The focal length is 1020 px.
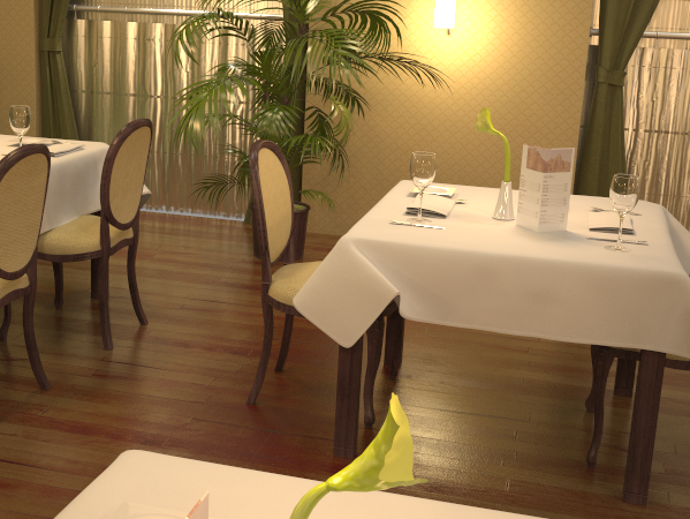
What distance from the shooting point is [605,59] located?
591 cm

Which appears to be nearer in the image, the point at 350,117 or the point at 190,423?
the point at 190,423

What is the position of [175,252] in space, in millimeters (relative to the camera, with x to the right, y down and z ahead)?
(-980, -43, 5860)

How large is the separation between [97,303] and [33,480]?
1.81 m

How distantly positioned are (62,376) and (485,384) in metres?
1.66

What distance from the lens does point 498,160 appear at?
615 centimetres

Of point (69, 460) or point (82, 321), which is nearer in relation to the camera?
point (69, 460)

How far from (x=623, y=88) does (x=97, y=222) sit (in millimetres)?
3324

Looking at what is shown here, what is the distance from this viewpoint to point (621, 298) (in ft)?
9.92

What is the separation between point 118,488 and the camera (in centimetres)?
151

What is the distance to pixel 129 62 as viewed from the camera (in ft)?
22.0

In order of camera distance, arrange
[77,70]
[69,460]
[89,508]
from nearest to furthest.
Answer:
[89,508]
[69,460]
[77,70]

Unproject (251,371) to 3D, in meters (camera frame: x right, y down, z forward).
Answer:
(-0.38, 0.45, 4.10)

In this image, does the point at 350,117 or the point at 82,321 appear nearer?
the point at 82,321

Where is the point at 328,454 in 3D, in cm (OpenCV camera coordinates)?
(-6, 65, 341)

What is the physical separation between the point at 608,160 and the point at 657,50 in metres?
0.69

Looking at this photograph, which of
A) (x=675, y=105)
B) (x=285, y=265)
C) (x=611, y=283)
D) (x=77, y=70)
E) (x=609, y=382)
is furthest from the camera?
(x=77, y=70)

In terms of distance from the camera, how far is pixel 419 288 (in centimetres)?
315

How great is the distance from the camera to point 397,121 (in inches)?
245

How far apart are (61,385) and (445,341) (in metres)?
1.70

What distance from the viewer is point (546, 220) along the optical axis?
338 centimetres

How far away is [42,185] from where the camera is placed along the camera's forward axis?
357 cm

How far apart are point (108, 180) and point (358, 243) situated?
4.44 ft
